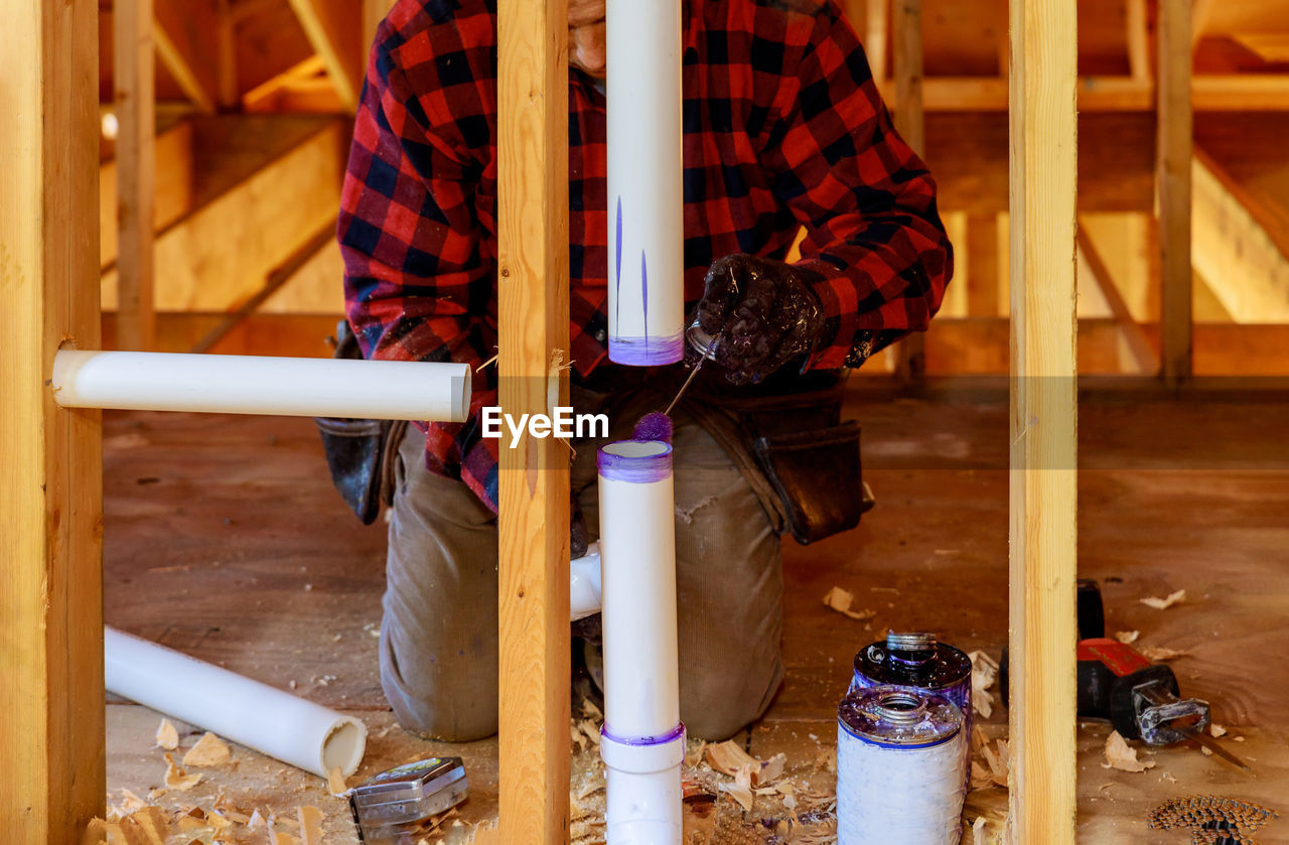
is the red power tool thinner than 10 cm across
=> yes
Camera distance of the leather tool pouch at column 360, row 449? Reply in plain English.
=> Measured from the camera, the leather tool pouch at column 360, row 449 is 230 cm away.
The shirt sleeve at column 419, row 258 width? Reply in plain English.
=> Edge to edge, the shirt sleeve at column 419, row 258 spans 16 cm.
How much is the width of the work glove? Reply in plain English.
=> From the image, the width of the work glove is estimated at 12 cm.
Depth of the work glove from the viewer? Reply in plain English.
=> From the viewpoint of this photo, the work glove is 184 cm away.
